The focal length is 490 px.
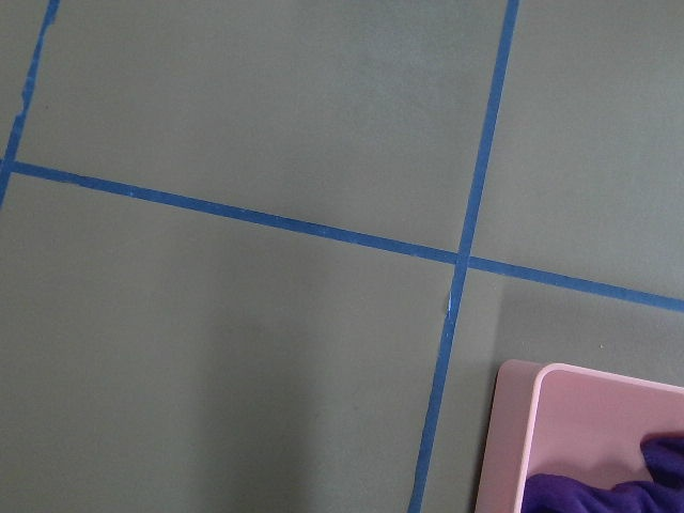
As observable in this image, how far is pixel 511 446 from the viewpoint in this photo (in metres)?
0.338

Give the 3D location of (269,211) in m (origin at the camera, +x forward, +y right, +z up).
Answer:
(0.422, -0.063, 0.037)

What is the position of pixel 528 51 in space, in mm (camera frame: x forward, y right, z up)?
(433, 162, 178)

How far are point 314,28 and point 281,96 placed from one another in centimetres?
6.9

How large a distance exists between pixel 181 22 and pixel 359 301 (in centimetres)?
29.2

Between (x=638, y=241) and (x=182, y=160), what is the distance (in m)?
0.396

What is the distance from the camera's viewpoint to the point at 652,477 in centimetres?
39.8

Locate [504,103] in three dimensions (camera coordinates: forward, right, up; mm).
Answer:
(429, 140, 132)

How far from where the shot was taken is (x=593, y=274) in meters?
0.417

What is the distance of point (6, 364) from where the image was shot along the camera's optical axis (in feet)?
1.349

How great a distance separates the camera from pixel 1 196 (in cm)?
42.4

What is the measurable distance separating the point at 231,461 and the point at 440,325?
0.673ft

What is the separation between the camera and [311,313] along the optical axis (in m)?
0.415

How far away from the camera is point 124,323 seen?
1.359 feet

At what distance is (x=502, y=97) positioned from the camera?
43.0 centimetres

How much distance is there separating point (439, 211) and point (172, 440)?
29.3 centimetres

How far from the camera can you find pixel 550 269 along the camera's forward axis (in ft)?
1.369

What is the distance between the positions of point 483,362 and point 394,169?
179mm
